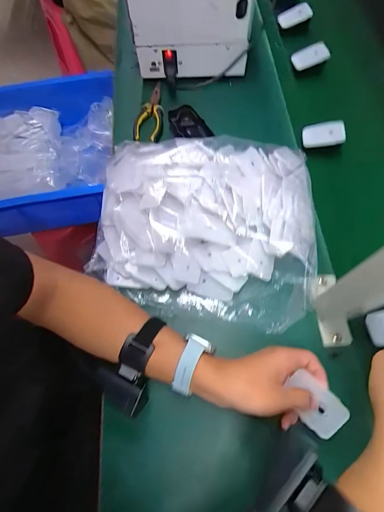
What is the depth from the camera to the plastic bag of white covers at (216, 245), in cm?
45.4
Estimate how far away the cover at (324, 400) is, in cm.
34.8
